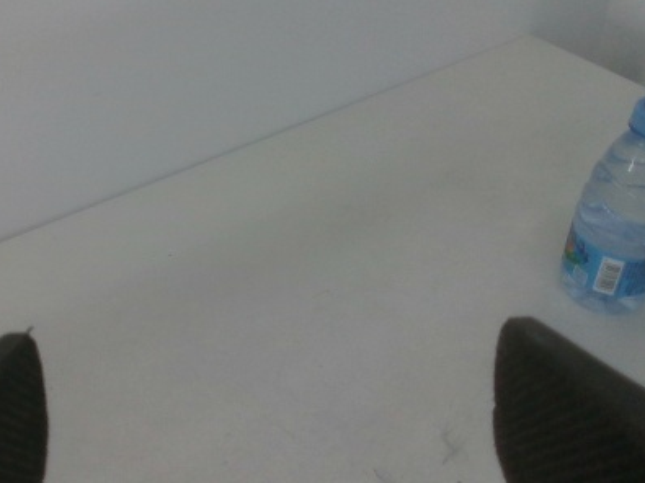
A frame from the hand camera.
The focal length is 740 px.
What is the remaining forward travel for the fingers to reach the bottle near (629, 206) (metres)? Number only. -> 0.333
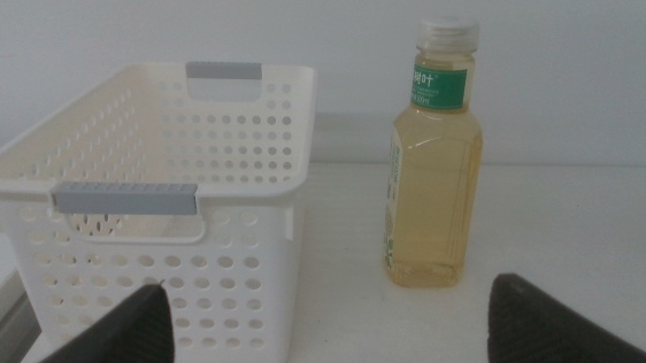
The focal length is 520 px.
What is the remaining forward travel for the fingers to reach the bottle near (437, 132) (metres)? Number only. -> 0.232
